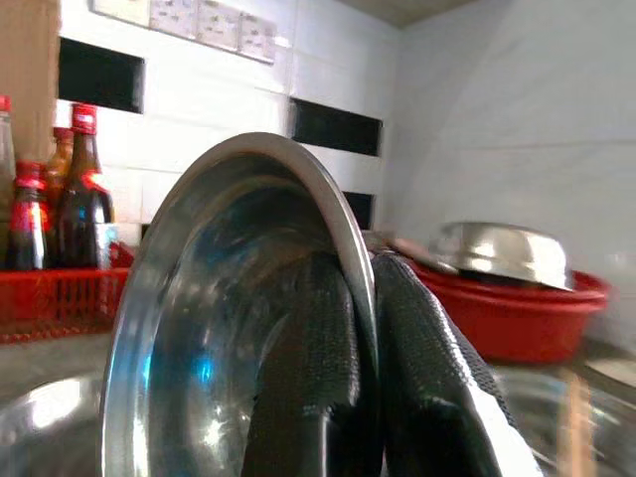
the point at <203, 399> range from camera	18.3 centimeters.
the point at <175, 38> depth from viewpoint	69.6 centimeters.
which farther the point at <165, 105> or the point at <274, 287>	The point at <165, 105>.
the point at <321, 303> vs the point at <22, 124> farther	The point at <22, 124>.
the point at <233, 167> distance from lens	14.8 centimeters.
